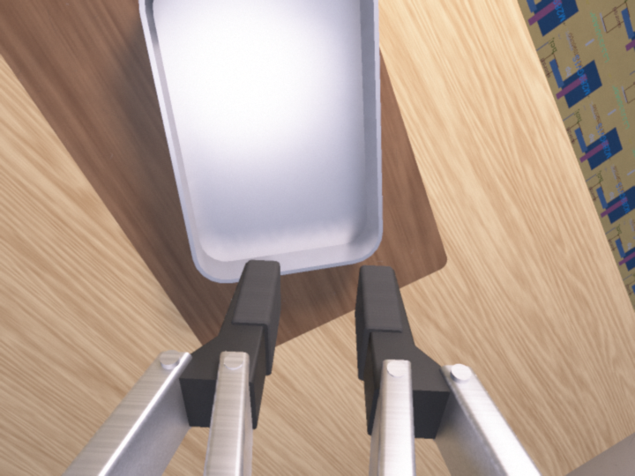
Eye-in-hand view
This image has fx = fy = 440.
<question>Along the line the hand is pointing, how far ahead of the fingertips does the tray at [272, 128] lie?</question>
<answer>around 0.202 m</answer>
<question>Are your fingers closer to the point at [46, 82] or the point at [205, 147]?</question>
<answer>the point at [205, 147]</answer>
<question>L/R offset to the tray from the tips?</question>
<answer>0.041 m left</answer>
